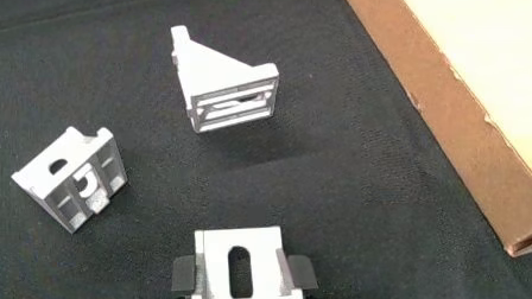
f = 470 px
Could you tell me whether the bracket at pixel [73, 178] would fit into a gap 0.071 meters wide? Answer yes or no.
yes
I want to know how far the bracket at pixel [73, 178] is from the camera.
It's roughly 172 millimeters from the lens.
